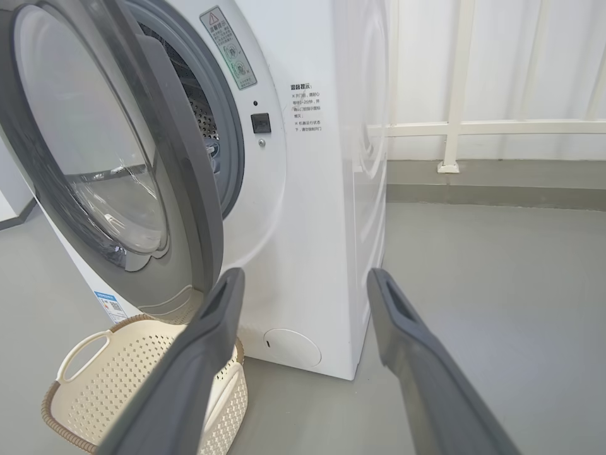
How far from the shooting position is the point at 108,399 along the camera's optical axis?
528 millimetres

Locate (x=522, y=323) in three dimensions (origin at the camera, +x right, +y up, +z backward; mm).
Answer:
(428, -186, -600)

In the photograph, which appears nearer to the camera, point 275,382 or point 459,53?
point 275,382

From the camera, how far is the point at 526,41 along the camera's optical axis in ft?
2.813

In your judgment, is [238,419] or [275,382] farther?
[275,382]

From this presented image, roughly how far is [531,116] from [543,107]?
0.037 m

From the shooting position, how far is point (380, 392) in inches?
20.50

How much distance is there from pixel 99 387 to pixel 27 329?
43.5 centimetres

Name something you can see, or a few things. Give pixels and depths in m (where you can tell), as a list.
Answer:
- steel drum (201, 120)
- door (170, 139): 0.211 m
- machine (313, 219): 0.372 m

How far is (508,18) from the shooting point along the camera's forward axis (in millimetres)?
843

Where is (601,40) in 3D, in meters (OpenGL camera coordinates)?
(0.807, 0.507, -0.802)

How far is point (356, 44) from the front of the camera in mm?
332

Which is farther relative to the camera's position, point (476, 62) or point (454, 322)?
point (476, 62)

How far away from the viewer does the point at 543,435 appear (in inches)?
16.90

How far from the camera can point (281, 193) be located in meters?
0.376

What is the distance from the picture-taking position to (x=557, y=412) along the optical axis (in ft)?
1.488

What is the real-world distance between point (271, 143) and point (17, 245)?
1.408 meters

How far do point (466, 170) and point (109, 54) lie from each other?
1.095 metres
